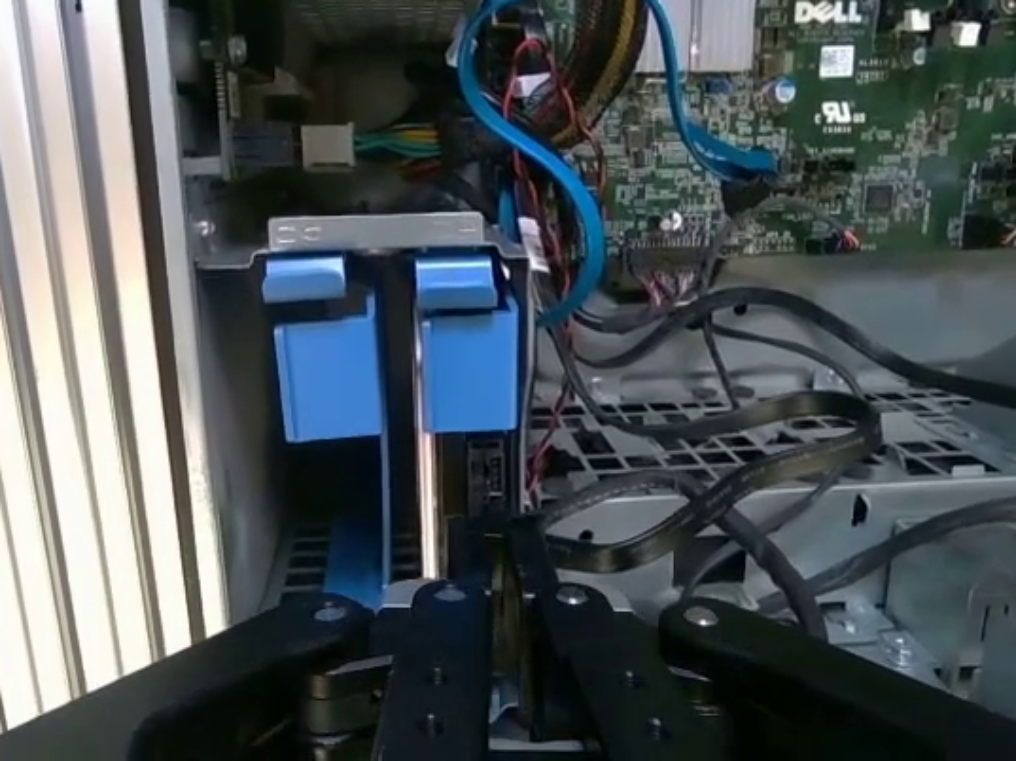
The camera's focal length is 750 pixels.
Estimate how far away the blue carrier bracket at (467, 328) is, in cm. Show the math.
Real span ≈ 3.9 cm
Edges: (464, 256), (472, 432)
Span in pixels = √((472 − 464)² + (432 − 256)²) = 176 px
Depth = focal length × real span ÷ span in pixels = 750 × 3.9 ÷ 176 = 16.6 cm
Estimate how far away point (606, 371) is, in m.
0.32
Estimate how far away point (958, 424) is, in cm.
27.9
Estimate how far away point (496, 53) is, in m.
0.25
